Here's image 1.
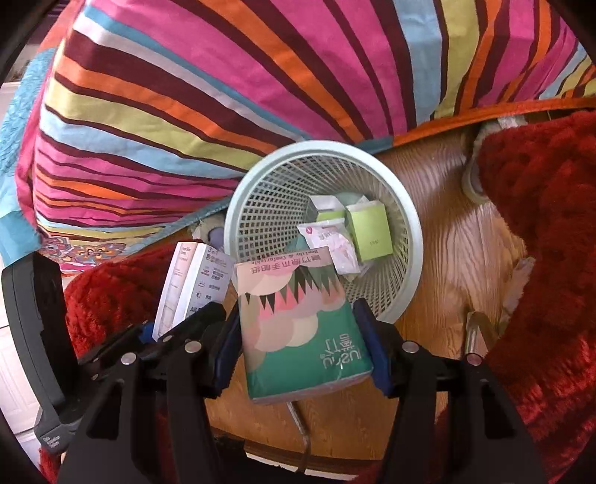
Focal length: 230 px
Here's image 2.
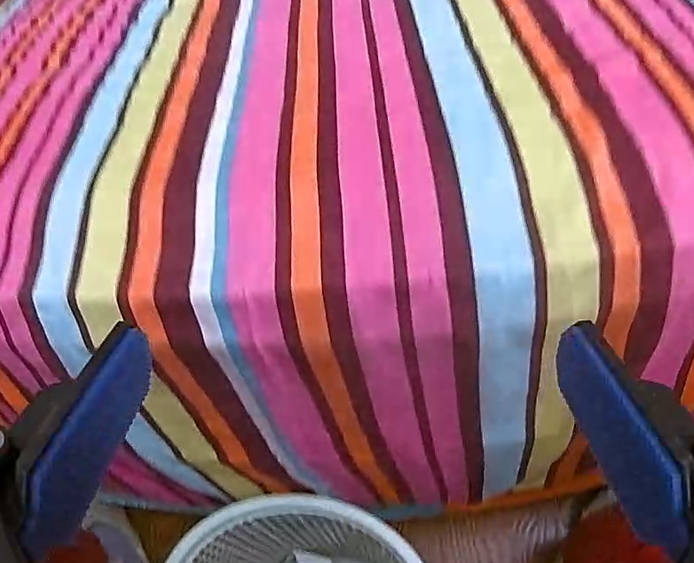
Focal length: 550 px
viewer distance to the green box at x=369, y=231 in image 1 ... 0.340m.
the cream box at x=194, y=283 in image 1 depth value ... 0.135m.
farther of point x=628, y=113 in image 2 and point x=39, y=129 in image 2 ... Point x=39, y=129 in image 2.
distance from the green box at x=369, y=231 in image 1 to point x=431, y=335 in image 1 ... 0.292m.
